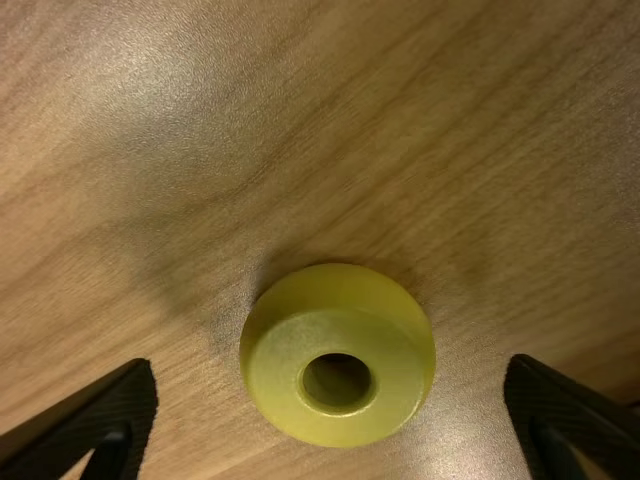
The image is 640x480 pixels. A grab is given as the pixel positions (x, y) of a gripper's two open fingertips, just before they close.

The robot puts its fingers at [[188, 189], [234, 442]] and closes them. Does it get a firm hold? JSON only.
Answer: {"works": false, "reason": "slips"}

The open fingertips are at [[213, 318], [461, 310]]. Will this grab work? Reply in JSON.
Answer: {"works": true}

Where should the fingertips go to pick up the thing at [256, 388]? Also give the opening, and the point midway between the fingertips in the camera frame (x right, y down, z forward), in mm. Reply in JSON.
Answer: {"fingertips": [[206, 335], [467, 343]], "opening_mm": 68, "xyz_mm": [3, 27, 102]}

